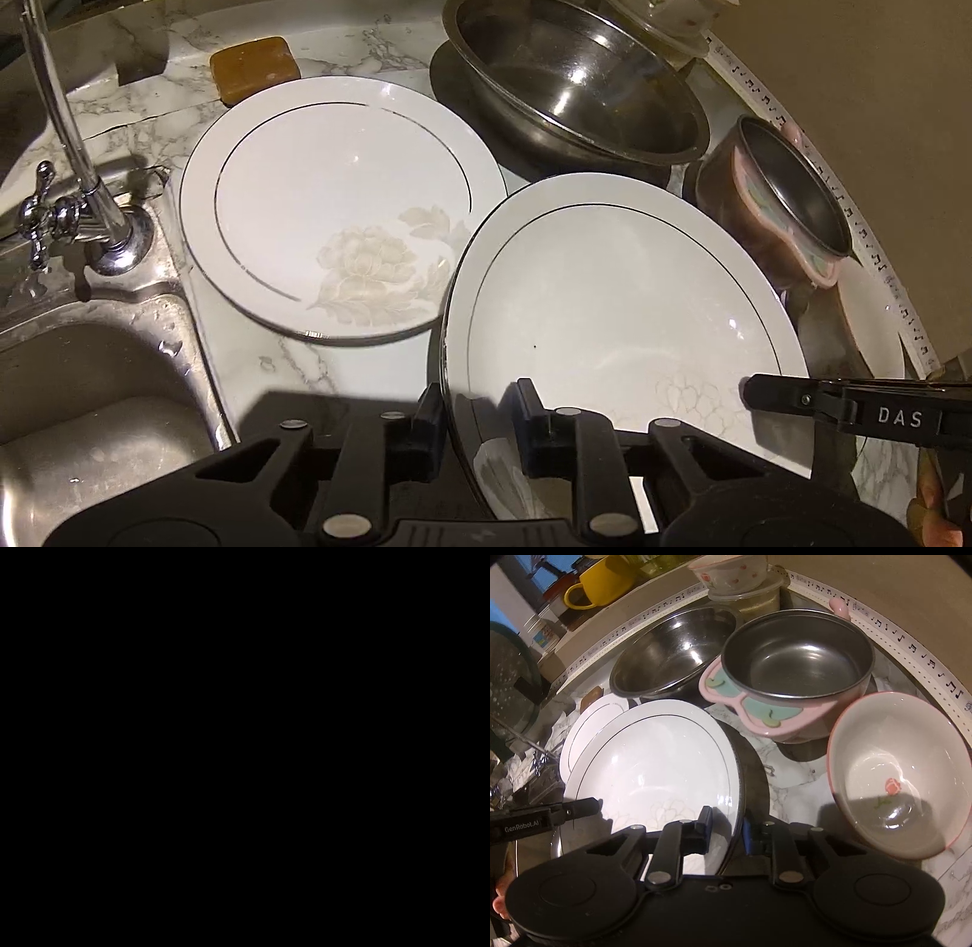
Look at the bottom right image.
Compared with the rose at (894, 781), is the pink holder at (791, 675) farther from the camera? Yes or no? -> yes
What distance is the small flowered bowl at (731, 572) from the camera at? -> About 19.9cm.
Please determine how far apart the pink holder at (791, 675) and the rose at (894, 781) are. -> Just about 13.0cm.
